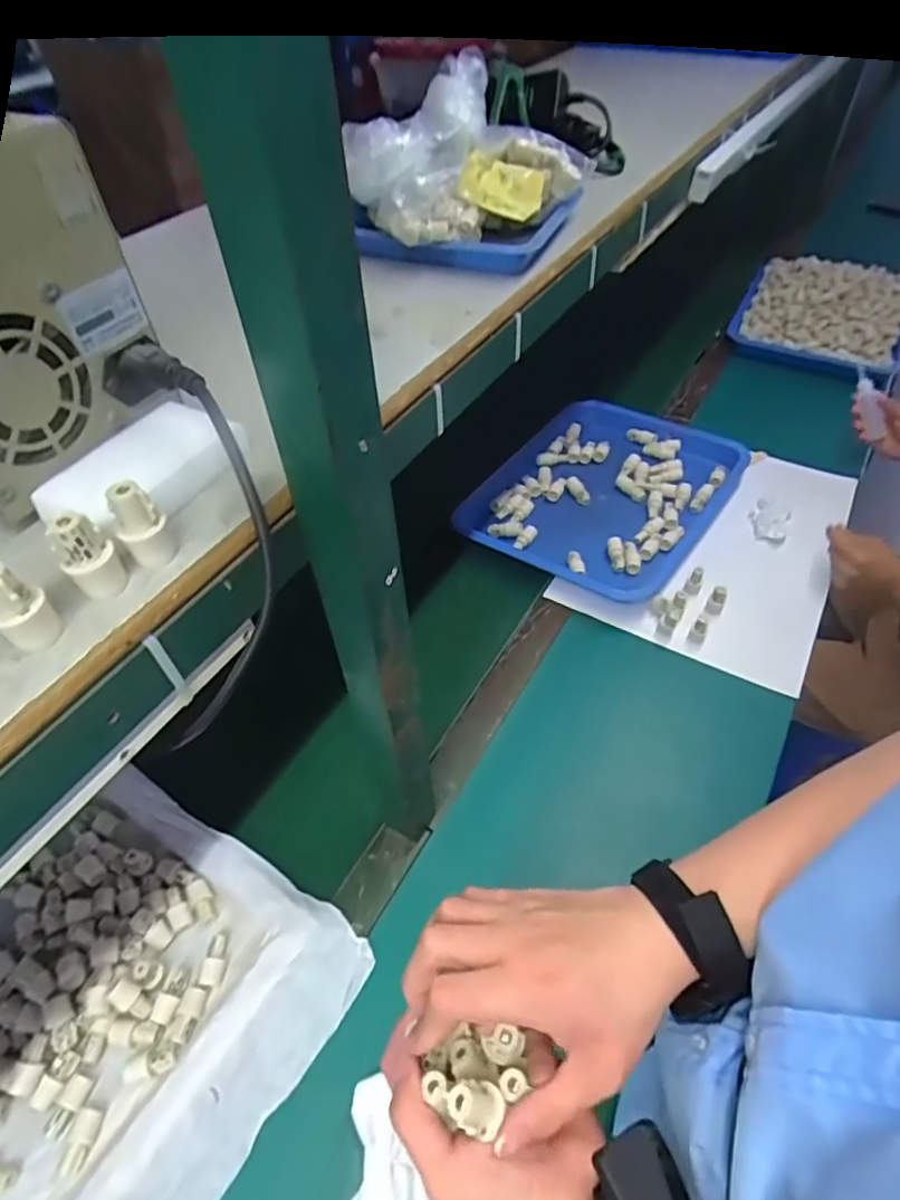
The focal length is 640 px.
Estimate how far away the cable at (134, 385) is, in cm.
35.9
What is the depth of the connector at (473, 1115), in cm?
31.2
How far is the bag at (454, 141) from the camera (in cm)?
56.0
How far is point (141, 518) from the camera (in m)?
0.299
